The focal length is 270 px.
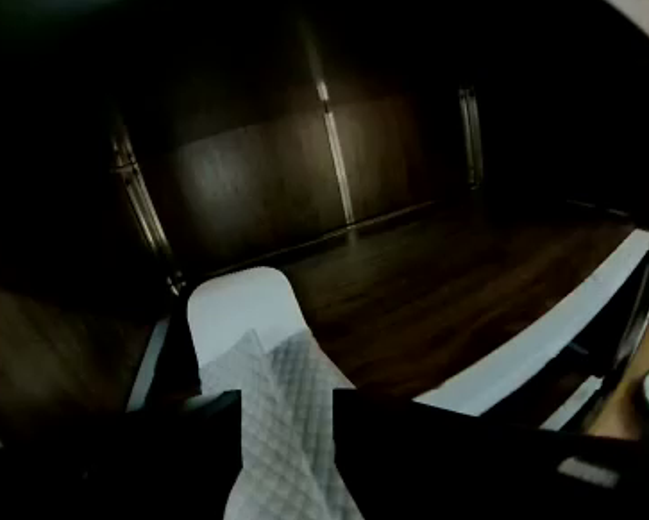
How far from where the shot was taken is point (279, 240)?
0.504 metres

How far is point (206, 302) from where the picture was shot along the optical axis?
24.8 cm

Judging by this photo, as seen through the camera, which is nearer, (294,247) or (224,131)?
(224,131)

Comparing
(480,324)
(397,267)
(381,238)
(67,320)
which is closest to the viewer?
(67,320)

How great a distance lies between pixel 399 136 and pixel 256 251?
36.9cm

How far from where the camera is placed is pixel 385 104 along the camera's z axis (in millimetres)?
492

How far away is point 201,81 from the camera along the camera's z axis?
0.368m

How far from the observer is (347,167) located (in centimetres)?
50.4

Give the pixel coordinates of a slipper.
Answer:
[285, 499]

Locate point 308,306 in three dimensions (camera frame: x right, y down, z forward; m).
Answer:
(-0.018, 0.053, 0.305)

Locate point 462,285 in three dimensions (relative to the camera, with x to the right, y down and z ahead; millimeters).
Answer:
(149, 26, 281)

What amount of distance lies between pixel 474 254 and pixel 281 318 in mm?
263

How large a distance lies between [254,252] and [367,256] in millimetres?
217

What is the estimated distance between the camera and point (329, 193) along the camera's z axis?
50.8cm

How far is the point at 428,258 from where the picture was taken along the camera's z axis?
354 millimetres

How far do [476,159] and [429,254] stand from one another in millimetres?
404

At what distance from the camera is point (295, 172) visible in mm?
474

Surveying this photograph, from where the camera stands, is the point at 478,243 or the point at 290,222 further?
the point at 290,222
